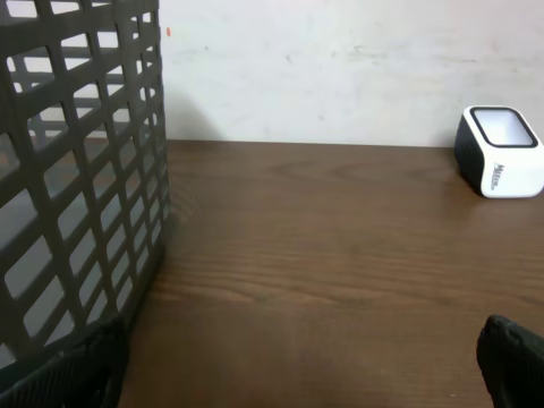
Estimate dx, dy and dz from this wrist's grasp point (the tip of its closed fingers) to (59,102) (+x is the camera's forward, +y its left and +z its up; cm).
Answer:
(7.8, 10.2, 8.0)

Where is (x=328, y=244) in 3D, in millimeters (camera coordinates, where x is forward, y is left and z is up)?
(390, -60, -43)

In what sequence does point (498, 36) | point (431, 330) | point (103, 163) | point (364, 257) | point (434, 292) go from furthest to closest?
point (498, 36)
point (364, 257)
point (434, 292)
point (431, 330)
point (103, 163)

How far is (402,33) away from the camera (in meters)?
0.496

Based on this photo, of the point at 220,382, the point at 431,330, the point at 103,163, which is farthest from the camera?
the point at 431,330

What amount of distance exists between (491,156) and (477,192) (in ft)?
0.212

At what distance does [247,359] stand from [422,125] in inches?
18.09

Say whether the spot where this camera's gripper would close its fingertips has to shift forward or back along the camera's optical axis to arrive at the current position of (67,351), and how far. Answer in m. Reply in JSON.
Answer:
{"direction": "back", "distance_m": 0.019}

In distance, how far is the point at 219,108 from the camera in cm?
57.1

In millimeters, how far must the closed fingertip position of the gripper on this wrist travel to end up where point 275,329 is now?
216

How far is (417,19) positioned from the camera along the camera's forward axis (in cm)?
48.6

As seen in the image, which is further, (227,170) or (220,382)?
(227,170)

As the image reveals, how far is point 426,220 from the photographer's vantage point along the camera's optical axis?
42.3cm

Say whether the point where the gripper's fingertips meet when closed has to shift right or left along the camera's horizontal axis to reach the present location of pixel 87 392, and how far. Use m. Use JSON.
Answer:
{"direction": "left", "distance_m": 0.048}

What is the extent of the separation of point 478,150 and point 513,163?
0.141 feet

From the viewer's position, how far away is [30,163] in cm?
15.4

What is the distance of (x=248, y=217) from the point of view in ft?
1.424

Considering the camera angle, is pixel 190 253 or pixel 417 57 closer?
pixel 190 253

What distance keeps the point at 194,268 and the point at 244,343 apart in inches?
4.06

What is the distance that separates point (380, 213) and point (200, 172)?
0.836ft

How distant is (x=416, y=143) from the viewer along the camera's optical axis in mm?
588

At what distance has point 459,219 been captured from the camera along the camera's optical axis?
42.4 centimetres

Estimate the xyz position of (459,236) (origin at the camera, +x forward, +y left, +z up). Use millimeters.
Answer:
(396, -210, -36)

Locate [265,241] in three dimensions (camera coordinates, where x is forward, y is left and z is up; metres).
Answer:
(0.394, 0.006, -0.040)

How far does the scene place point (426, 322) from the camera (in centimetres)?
29.9

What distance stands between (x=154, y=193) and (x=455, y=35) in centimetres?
45.7

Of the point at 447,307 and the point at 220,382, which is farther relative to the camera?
the point at 447,307
